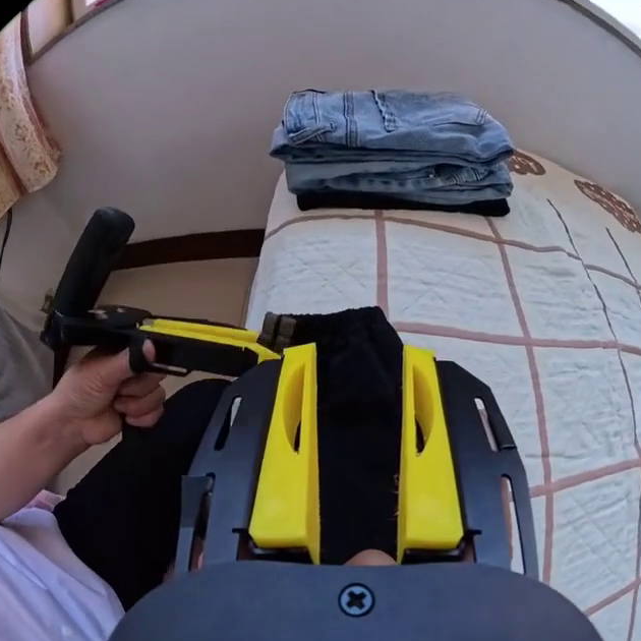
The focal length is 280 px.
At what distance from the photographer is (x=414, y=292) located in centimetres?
33.3

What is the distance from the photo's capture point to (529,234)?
407 mm

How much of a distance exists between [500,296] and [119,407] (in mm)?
446

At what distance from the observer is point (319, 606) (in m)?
0.034

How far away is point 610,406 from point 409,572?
0.439 m

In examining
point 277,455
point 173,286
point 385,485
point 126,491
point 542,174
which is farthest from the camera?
point 173,286

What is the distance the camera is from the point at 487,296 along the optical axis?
0.335 metres

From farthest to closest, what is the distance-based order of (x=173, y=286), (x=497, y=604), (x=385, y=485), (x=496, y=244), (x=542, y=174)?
(x=173, y=286) > (x=542, y=174) > (x=496, y=244) > (x=385, y=485) > (x=497, y=604)

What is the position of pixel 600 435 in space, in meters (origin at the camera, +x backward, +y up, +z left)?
(-0.225, -0.127, -0.360)

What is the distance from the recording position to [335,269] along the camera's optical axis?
0.358 metres

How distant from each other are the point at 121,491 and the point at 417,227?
56.4 centimetres

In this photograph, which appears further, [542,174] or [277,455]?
[542,174]

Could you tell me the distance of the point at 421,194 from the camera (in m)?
0.408

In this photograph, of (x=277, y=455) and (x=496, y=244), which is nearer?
(x=277, y=455)

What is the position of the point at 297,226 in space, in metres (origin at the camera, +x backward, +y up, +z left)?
(-0.414, 0.138, 0.035)

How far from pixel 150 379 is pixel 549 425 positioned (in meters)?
0.414

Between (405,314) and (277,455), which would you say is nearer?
(277,455)

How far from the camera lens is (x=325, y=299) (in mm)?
336

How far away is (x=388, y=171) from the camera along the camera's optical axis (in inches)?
15.02

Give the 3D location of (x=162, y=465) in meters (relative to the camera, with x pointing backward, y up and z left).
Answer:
(-0.327, -0.184, 0.227)

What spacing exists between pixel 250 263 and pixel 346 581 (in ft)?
3.973

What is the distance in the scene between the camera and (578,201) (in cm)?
49.4

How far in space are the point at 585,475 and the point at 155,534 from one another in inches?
22.17
